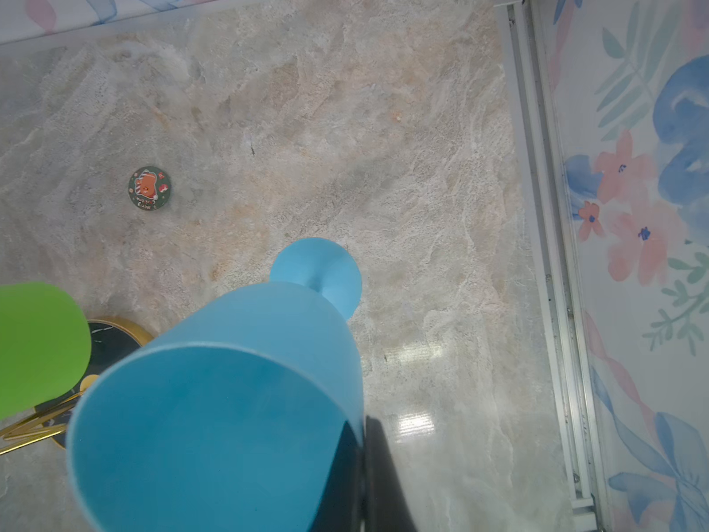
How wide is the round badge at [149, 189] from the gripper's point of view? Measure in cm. ~5.1 cm
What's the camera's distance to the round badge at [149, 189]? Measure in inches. ~14.0 in
